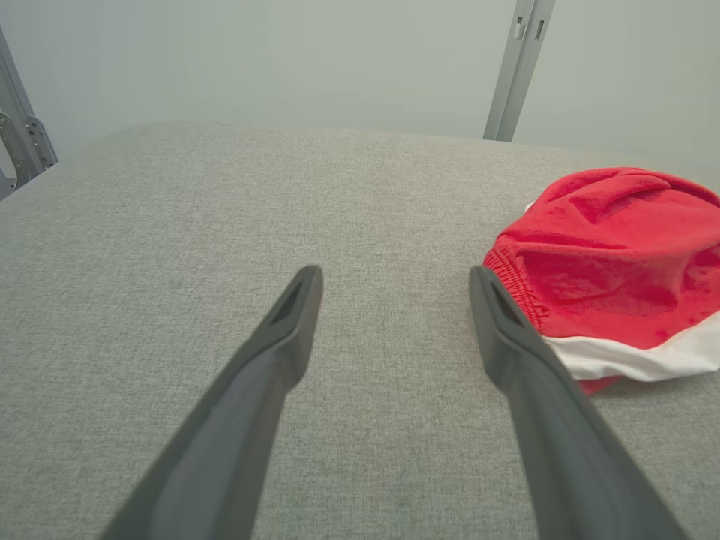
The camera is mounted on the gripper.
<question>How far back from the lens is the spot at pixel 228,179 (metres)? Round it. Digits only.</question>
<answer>0.32</answer>
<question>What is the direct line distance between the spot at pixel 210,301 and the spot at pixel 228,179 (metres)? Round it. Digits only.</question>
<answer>0.14</answer>
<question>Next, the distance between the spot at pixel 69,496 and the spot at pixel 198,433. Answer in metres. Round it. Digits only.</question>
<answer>0.14</answer>
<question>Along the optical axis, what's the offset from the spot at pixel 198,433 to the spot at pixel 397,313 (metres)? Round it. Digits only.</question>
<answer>0.16</answer>
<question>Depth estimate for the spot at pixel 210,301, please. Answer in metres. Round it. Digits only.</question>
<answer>0.22</answer>
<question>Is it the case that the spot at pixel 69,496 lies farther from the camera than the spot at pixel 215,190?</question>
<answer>nope</answer>
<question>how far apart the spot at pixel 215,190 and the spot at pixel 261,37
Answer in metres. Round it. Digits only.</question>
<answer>0.46</answer>
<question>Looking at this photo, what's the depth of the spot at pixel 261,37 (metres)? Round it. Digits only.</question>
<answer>0.62</answer>
